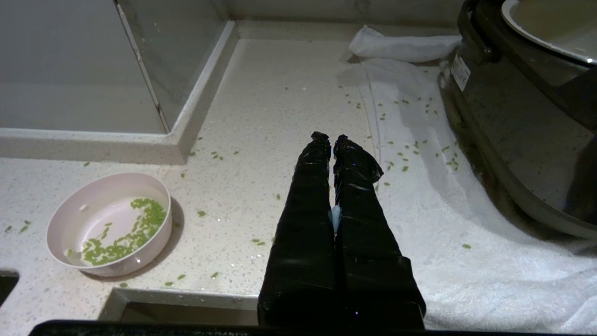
- Which one's further back, the point at (59, 19) or the point at (459, 168)?
A. the point at (59, 19)
B. the point at (459, 168)
- B. the point at (459, 168)
- If I'm looking through this camera, how far away is the pink bowl located at (110, 224)?
A. 33.9 centimetres
B. 63.6 centimetres
- A. 33.9 centimetres
- What's the depth of the point at (249, 219) in this frame?
A. 36.8 centimetres
B. 80.9 centimetres
- A. 36.8 centimetres
- The point at (312, 25) is how far from the camera?
A. 16.7 centimetres
B. 33.9 centimetres
C. 8.2 centimetres
D. 68.8 centimetres
- D. 68.8 centimetres
